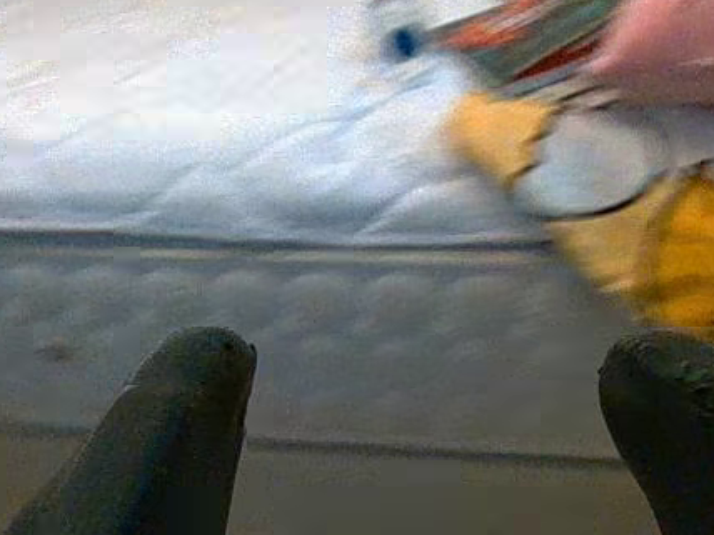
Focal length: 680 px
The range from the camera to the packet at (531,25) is 566 millimeters.
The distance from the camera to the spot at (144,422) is 70 millimeters.
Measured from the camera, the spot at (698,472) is 74 millimeters away.
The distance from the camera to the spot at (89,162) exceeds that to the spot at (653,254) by 135 millimeters.
